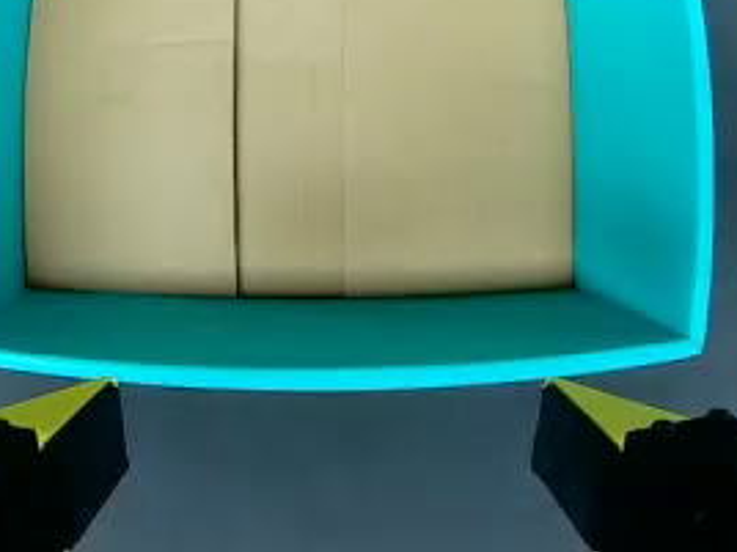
In camera coordinates, the surface at (529,542) has a depth of 39.8 centimeters.
The surface at (562,9) lies at roughly 33.0 centimeters from the camera.
The surface at (298,122) is at a depth of 33.0 centimeters.
The camera's distance to the surface at (248,56) comes out to 32.2 centimeters.
